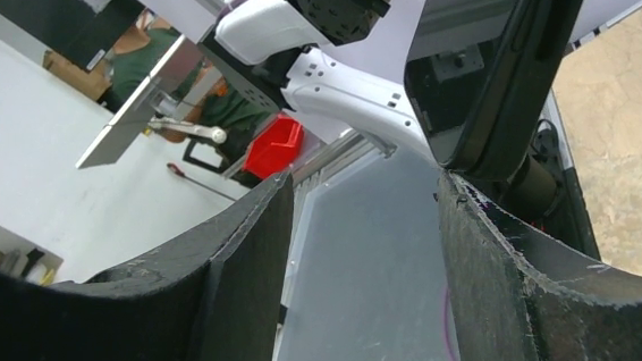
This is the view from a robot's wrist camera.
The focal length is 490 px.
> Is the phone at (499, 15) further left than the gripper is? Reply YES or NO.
NO
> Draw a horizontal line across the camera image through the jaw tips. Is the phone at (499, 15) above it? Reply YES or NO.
YES
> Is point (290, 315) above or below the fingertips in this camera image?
below
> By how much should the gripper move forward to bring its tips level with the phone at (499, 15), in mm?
24 mm
